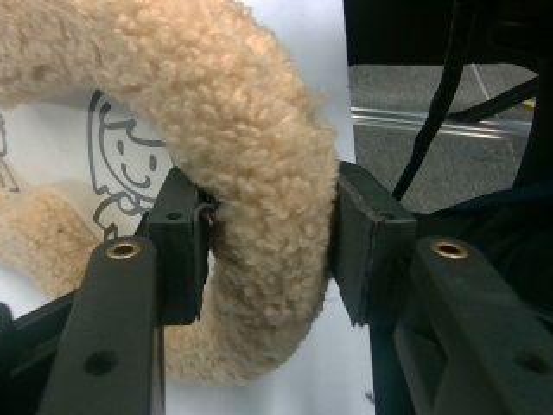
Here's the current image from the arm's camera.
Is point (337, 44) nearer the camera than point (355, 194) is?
no
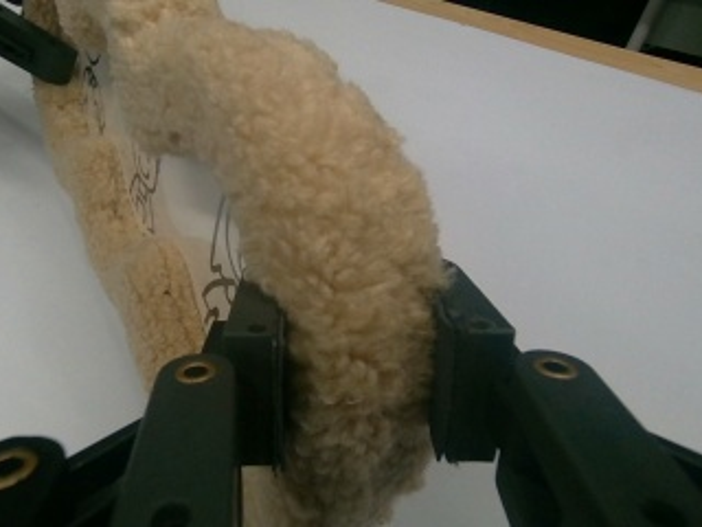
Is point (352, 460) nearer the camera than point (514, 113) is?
yes
